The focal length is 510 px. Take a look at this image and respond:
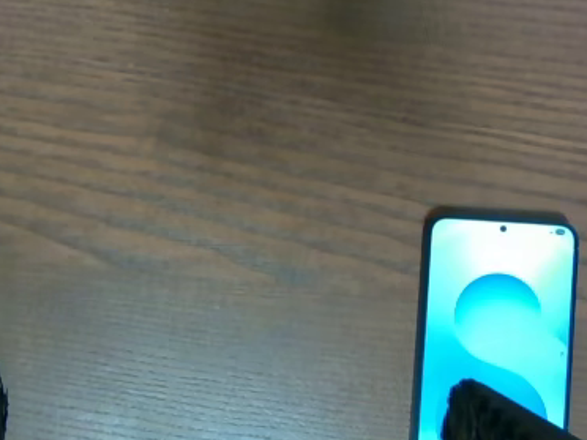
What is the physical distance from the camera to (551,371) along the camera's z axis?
0.273 meters

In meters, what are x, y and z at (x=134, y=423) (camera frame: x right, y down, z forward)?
(-0.083, 0.106, 0.256)

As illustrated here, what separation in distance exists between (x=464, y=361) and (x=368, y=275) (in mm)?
64

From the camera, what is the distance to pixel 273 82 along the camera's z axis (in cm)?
27.2

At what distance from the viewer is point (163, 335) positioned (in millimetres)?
260

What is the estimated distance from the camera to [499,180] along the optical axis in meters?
0.284

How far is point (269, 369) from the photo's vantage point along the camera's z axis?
10.47 inches

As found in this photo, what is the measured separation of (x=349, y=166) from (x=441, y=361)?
4.32 inches

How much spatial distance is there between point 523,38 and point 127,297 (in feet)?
0.816

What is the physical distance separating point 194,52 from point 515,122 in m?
0.172

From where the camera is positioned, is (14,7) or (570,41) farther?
(570,41)

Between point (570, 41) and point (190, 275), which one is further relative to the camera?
point (570, 41)

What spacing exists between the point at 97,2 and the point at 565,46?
0.249 m

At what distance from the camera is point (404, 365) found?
27.4cm

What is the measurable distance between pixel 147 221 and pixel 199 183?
0.034 m

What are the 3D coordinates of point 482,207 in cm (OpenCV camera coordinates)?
(9.7, -0.6, 28.3)

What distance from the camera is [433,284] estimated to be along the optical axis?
271 mm

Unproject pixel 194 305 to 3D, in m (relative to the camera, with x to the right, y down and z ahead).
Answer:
(-0.052, 0.044, 0.263)

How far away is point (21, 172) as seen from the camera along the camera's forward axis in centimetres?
25.4

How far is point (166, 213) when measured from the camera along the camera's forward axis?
0.862 ft

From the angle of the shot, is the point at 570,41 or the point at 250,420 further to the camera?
the point at 570,41
